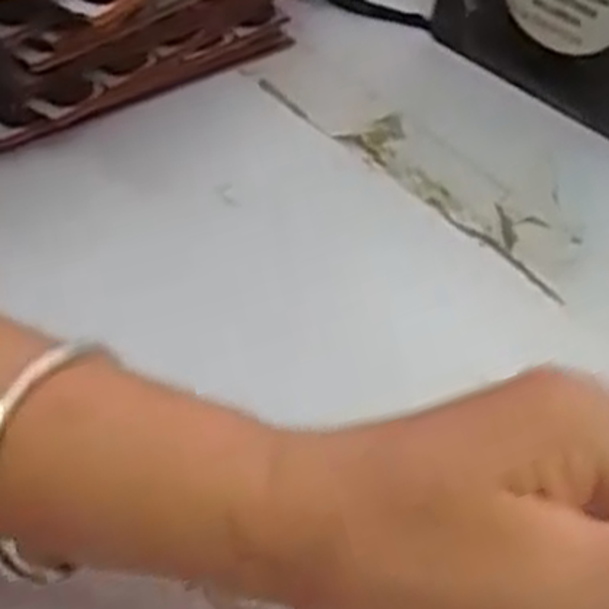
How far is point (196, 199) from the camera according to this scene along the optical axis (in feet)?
1.397

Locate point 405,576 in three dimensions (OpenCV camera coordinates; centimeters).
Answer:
(2.1, 5.5, 22.1)

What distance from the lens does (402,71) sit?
485 millimetres

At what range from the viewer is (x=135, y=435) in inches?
9.51

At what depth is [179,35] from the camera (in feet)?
1.438

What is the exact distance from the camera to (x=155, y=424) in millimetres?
244

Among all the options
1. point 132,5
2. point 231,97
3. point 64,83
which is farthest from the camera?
point 231,97

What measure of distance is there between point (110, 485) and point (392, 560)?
6.4 centimetres

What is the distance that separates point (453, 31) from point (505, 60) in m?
0.028

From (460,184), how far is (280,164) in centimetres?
7.5

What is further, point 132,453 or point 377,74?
point 377,74

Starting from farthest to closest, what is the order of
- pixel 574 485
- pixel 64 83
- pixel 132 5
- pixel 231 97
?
pixel 231 97 → pixel 64 83 → pixel 132 5 → pixel 574 485

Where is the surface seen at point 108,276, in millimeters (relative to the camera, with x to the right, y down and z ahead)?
(-78, -12, 418)

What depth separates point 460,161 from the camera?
0.445 meters

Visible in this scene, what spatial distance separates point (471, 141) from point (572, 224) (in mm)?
57

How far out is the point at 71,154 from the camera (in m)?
0.428

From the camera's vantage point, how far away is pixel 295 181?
43.6cm

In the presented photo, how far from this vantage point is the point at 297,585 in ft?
0.781

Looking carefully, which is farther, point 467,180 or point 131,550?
point 467,180

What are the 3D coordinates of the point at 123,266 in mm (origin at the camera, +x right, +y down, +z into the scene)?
(-72, -16, 420)

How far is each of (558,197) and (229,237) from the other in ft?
0.453

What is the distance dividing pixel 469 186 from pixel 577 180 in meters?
0.050

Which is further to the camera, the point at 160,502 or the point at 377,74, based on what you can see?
the point at 377,74
